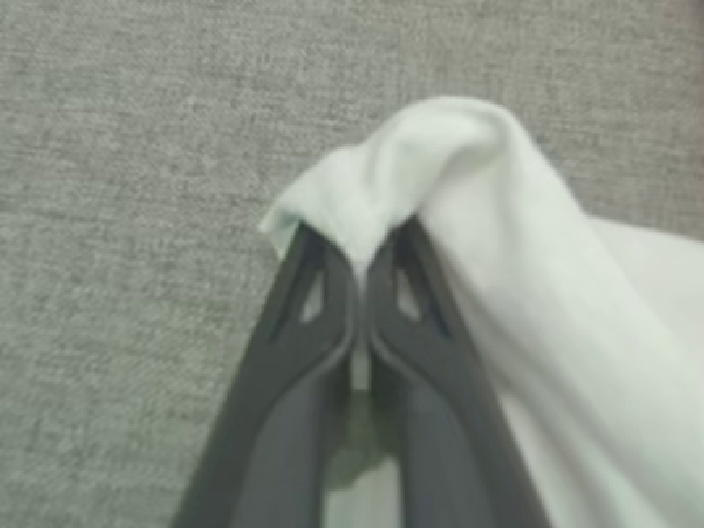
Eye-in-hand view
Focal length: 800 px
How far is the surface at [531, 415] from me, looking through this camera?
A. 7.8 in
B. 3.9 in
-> B
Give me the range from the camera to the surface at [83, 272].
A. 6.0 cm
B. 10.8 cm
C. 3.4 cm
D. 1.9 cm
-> B
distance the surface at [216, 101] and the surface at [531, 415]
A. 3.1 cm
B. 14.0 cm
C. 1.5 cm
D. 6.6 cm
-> D
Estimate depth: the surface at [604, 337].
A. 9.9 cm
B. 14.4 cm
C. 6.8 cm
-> A
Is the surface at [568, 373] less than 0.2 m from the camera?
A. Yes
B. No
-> A
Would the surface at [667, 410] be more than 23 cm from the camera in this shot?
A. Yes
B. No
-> B
